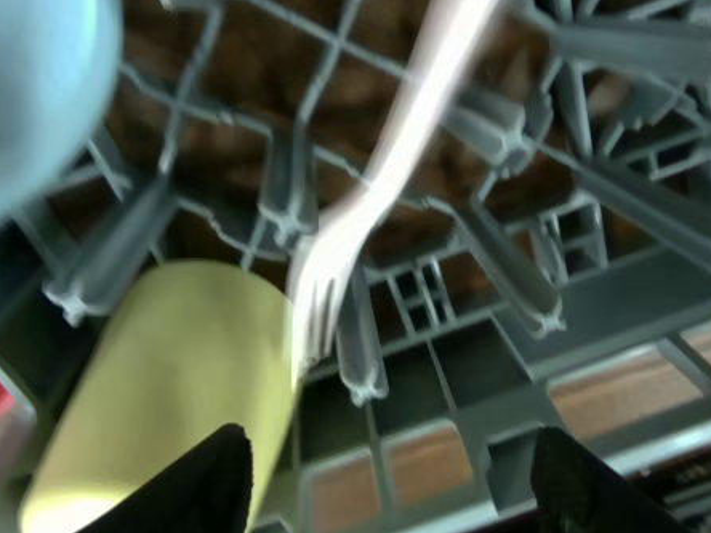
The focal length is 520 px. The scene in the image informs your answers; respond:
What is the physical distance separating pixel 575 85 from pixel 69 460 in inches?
7.98

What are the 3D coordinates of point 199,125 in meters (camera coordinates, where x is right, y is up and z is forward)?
(-0.056, 0.051, 0.191)

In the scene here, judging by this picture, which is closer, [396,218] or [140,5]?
[140,5]

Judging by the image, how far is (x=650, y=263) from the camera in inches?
8.43

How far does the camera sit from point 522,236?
0.218 m

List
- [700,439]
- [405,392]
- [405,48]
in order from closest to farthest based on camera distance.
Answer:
1. [700,439]
2. [405,48]
3. [405,392]

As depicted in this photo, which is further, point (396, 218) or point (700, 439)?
point (396, 218)

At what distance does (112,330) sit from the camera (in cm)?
17.4

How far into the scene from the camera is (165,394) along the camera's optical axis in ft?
0.494

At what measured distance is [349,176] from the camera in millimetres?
203

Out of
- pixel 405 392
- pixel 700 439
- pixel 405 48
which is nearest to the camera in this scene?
pixel 700 439

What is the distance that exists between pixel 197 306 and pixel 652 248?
190 mm

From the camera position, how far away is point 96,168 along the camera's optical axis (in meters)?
0.192

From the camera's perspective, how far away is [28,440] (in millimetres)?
163

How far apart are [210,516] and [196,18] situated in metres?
0.157

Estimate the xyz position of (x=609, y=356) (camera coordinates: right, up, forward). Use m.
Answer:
(0.093, -0.033, 0.185)

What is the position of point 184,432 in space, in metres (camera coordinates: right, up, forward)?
(-0.046, -0.045, 0.145)

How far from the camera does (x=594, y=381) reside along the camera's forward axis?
0.867ft

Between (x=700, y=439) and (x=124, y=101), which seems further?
(x=124, y=101)

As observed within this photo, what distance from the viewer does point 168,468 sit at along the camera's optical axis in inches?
2.97

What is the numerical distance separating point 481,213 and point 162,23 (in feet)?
0.418

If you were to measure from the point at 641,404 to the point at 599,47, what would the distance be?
7.94 inches

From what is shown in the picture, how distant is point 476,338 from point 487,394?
33 millimetres
